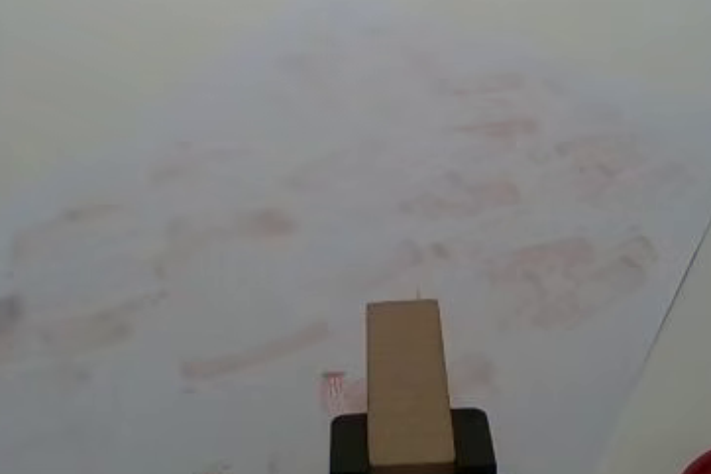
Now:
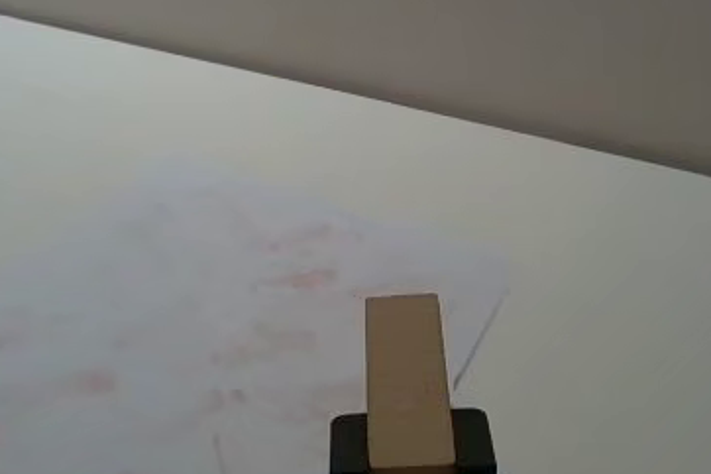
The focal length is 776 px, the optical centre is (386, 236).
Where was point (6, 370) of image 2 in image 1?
[174, 204]
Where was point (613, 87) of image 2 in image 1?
out of view
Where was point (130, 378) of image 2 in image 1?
[311, 222]
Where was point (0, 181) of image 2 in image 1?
[151, 7]
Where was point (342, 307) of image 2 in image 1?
[547, 162]
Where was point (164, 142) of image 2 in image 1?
out of view
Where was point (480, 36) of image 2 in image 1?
out of view
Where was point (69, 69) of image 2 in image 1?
out of view
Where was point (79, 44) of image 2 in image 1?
out of view
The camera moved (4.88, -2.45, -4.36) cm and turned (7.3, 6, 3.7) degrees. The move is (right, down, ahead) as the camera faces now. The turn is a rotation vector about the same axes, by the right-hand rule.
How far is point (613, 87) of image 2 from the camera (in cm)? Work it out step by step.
In image 1: out of view, so can't triangulate
Depth by eye ≈ 43.7 cm
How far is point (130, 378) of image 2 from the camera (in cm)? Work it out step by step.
In image 1: (311, 222)
Lens distortion: small
With the camera's turn undone = (311, 222) rotated by (-7.3, -6, -3.7) degrees = (230, 329)
Parallax in x = 230 - 130 = 100 px
Pixels from centre = 230 - 386 = -156 px
Depth = (focal length × move right - pixels from centre × move ahead) / parallax = (776 × 4.88 - (-156) × (-4.36)) / 100 = (3786.88 - 680.16) / 100 = 3106.72 / 100 = 31.1 cm
